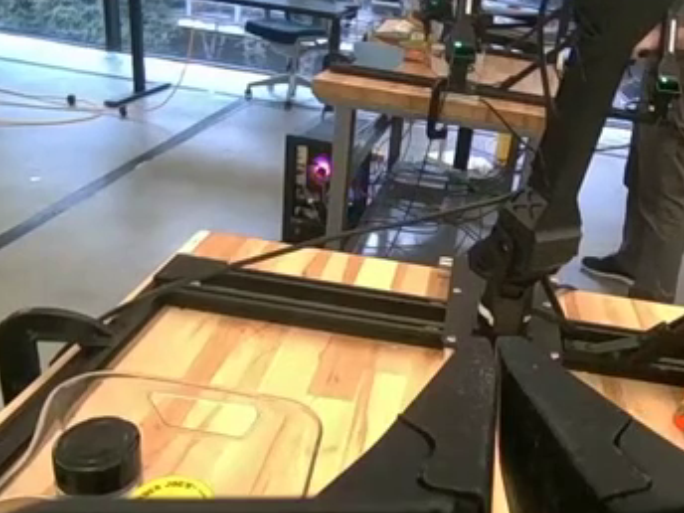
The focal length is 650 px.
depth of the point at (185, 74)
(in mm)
roughly 4847 millimetres
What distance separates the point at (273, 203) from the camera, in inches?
roughly 128.2 inches
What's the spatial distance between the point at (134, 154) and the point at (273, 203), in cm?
roughly 97.8 centimetres
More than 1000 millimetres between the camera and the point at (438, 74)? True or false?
true
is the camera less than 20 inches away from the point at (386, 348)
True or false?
false
